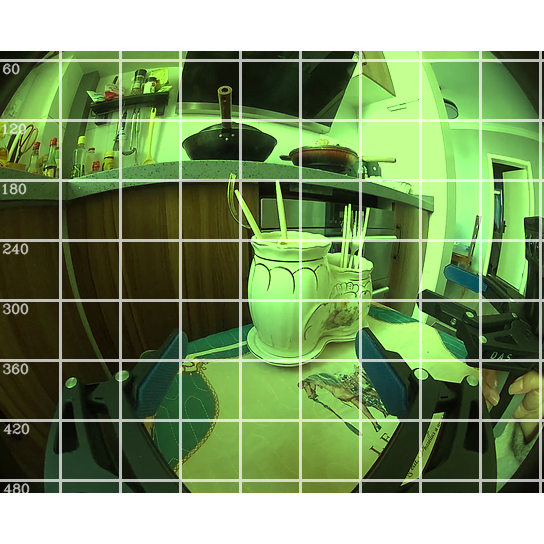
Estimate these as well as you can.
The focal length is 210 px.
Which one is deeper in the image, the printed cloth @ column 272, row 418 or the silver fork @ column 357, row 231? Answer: silver fork
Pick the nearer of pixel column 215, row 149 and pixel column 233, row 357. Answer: pixel column 233, row 357
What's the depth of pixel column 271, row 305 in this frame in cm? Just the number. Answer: 20.3
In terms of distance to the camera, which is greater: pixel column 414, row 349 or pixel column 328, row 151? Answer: pixel column 328, row 151
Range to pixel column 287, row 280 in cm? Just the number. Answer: 19.4
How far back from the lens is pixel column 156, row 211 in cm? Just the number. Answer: 38.1
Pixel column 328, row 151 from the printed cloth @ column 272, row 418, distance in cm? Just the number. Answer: 89.0
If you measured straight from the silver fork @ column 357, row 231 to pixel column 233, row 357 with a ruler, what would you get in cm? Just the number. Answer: 26.0
